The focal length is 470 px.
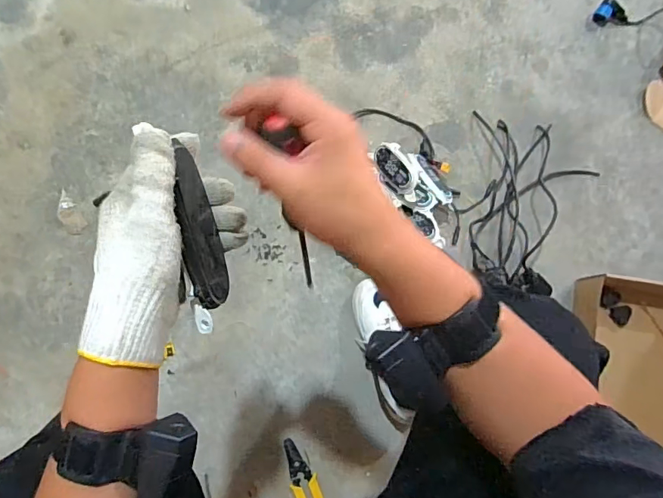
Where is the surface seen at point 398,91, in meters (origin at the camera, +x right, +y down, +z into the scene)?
(0.132, -0.323, 1.031)

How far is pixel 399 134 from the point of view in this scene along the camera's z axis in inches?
39.24

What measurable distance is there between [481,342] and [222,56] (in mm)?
843

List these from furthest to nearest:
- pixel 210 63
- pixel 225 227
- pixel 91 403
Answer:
1. pixel 210 63
2. pixel 225 227
3. pixel 91 403

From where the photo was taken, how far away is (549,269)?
1.017 meters

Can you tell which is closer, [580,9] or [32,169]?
[32,169]

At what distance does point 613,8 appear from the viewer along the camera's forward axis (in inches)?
44.24

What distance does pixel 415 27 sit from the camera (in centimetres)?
106.5

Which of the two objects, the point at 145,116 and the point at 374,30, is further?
the point at 374,30

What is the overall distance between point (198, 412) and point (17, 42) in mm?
816

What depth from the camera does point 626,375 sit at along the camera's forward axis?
3.243 feet

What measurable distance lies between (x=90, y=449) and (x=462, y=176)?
2.905ft

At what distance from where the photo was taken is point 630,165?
3.566ft

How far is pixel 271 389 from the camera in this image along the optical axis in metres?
0.860

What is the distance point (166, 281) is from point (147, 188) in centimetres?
6.3

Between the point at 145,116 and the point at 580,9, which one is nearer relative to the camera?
the point at 145,116

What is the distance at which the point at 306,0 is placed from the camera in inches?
40.79

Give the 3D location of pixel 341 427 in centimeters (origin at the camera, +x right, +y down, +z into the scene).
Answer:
(1.7, 33.7, 86.6)

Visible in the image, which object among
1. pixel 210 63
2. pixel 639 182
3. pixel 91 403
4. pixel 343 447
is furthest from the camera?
pixel 639 182

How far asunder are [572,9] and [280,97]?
42.75 inches

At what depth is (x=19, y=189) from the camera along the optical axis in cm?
84.9

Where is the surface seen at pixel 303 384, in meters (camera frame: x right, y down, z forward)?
(-0.056, 0.259, 0.871)

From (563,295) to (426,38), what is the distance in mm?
603
